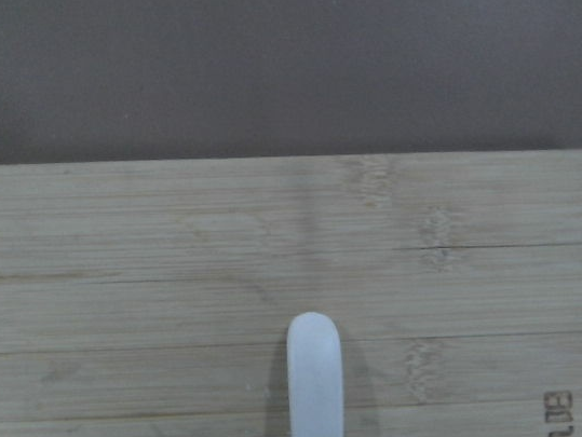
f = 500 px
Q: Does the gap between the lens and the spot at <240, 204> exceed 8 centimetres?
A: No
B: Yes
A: B
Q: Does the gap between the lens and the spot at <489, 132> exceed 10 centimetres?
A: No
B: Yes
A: B
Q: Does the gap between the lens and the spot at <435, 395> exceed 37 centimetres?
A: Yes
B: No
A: B
